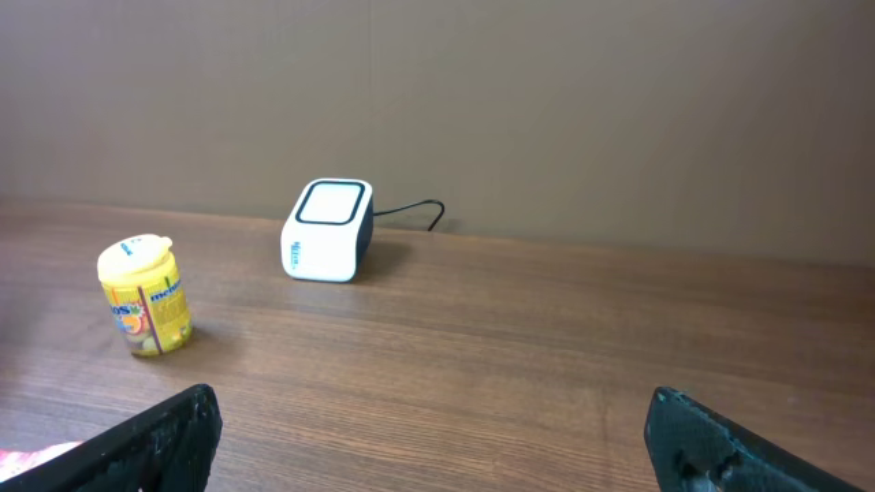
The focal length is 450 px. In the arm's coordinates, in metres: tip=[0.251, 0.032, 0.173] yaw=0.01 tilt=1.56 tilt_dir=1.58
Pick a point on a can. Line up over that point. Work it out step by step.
Can: pixel (138, 271)
Going straight down, the gripper lands: below the image
Gap right in the image ~ -0.244 m
Gap up in the image ~ 0.245 m
Image right, in the arm's axes = (cos(yaw), sin(yaw)) = (cos(0.01), sin(0.01)) = (1.000, 0.010)
Image up, in the arm's axes = (-sin(yaw), cos(yaw)) = (-0.010, 1.000)
Move = gap right * image right + gap up * image up = -0.244 * (1.000, 0.010) + 0.245 * (-0.010, 1.000) = (-0.246, 0.243) m
Target = tip + move = (0.251, 0.032) + (-0.246, 0.243) = (0.005, 0.275) m
Length of the move = sqrt((-0.246)**2 + 0.243**2) = 0.346 m
Lined up before the move (within 0.02 m)? 0.346 >= 0.02, so no
